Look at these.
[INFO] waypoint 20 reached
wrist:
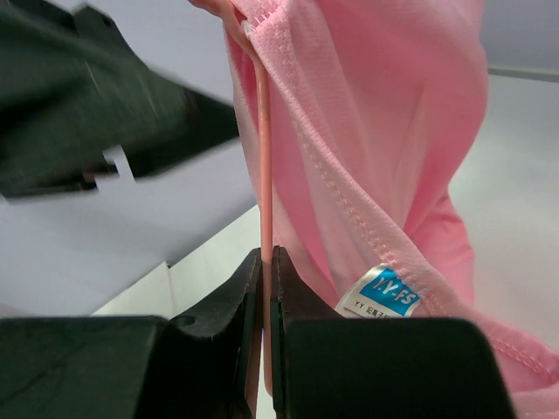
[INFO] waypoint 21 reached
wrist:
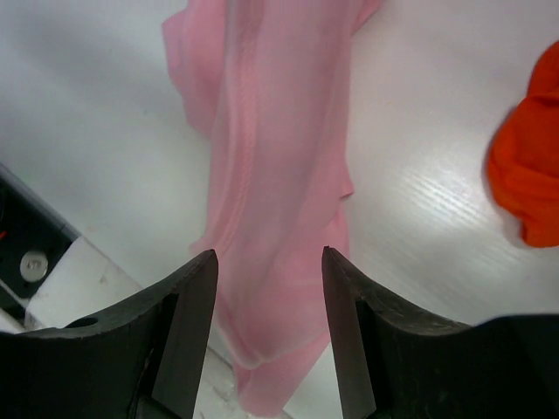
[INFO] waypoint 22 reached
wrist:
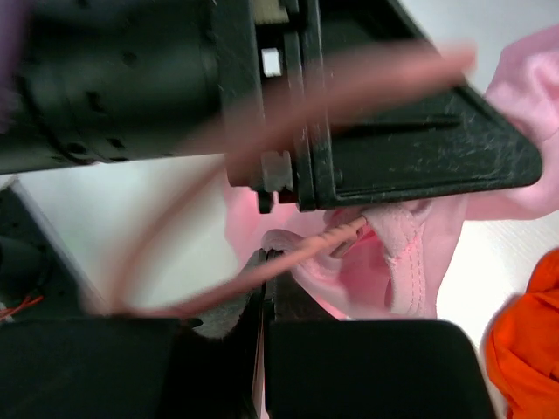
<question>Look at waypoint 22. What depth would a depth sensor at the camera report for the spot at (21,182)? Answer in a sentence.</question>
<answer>The z-distance from the camera to the spot at (21,182) is 39.8 centimeters.</answer>
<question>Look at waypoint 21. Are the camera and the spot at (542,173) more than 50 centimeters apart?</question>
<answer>No.</answer>
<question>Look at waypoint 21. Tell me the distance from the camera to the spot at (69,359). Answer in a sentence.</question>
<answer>The spot at (69,359) is at a depth of 4.7 centimeters.</answer>
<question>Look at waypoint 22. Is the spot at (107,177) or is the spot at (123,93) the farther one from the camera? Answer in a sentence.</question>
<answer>Of the spot at (107,177) and the spot at (123,93), the more remote from the camera is the spot at (107,177).</answer>
